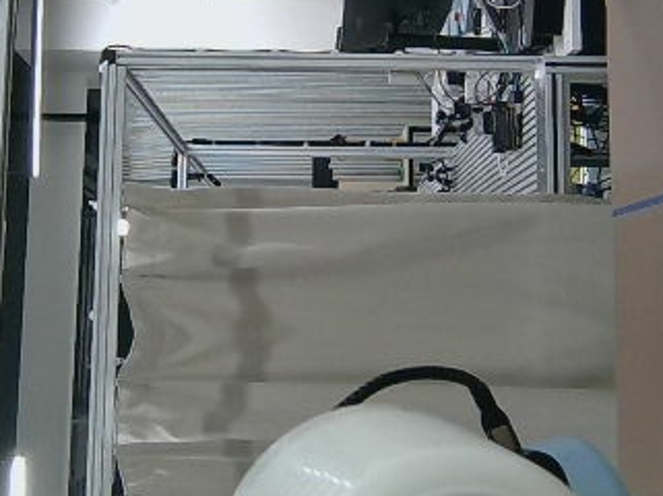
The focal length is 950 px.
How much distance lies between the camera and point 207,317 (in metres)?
1.99

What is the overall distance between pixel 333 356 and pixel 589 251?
56.4cm

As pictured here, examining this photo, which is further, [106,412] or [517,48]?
[517,48]

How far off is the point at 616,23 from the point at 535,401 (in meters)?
0.86

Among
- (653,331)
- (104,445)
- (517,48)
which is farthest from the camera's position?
(517,48)

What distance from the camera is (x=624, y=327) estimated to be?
1.36 meters

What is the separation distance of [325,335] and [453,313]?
266mm

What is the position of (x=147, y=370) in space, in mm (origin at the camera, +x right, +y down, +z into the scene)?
(-382, 255, 1986)

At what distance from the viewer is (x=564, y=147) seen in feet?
6.63

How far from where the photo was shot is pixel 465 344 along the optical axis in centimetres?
197.1

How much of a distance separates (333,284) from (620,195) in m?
0.74

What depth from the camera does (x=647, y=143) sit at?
1.26 metres

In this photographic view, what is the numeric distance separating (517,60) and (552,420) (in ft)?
2.51

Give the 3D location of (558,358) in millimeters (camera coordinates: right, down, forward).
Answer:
(461, 224, 1970)

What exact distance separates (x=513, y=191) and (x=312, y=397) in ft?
2.30

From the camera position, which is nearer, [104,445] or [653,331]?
[653,331]

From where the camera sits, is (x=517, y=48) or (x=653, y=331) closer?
(x=653, y=331)

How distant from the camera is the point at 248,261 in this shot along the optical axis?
1.98 m

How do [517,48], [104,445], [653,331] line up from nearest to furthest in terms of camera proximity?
[653,331] → [104,445] → [517,48]

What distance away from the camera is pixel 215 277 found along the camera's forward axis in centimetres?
198.3

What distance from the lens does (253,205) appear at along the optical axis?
1.99 meters

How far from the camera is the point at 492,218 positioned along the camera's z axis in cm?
196.3

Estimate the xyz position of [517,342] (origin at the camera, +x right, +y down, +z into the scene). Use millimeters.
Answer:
(378, 190, 1970)
